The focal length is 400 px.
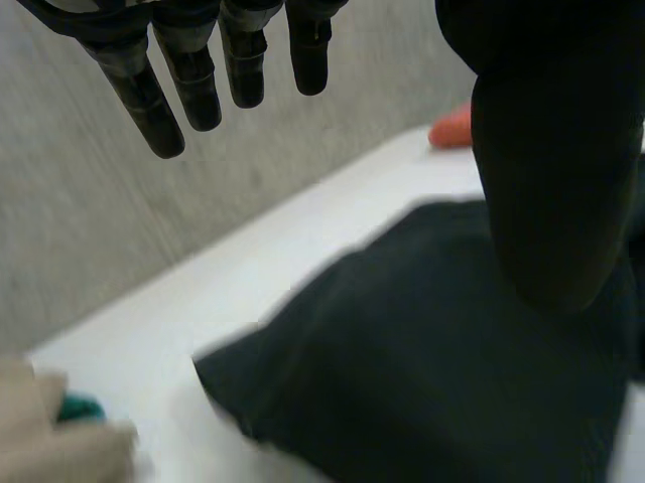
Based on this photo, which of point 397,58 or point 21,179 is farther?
point 397,58

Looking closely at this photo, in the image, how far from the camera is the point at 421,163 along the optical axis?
27.00 inches

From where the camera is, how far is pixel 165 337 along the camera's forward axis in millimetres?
448

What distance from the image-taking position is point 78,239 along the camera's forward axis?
0.61 meters

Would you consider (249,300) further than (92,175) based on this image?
No

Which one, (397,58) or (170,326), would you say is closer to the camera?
(170,326)

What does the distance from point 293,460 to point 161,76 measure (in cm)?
63.5

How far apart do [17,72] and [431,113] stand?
34.84 inches

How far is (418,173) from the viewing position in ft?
2.10

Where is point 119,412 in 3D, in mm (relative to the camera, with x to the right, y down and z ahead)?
(-182, 149, 349)

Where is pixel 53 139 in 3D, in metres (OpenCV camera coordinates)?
(-0.398, -0.156, 0.579)

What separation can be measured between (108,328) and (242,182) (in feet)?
1.15

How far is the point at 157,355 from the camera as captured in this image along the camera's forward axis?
0.42 metres

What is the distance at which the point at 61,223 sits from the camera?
596 mm

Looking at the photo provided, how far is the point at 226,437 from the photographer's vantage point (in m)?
0.28

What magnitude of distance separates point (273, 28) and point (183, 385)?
2.248ft

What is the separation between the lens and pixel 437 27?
1.03 meters

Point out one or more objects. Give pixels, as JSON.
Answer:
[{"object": "dark cloth", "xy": [423, 362]}]
